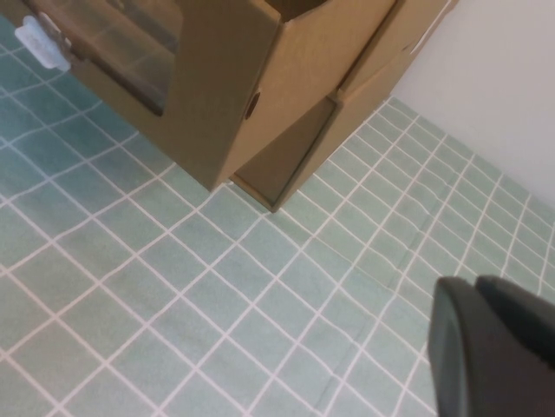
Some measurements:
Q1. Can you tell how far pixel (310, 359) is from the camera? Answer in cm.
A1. Approx. 42.1 cm

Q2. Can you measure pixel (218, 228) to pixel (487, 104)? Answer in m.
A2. Approx. 0.447 m

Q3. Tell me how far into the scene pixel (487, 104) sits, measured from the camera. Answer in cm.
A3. Approx. 71.2 cm

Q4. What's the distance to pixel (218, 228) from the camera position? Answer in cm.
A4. Approx. 46.9 cm

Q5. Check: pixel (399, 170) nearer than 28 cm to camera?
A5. No

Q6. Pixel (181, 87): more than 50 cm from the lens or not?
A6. No

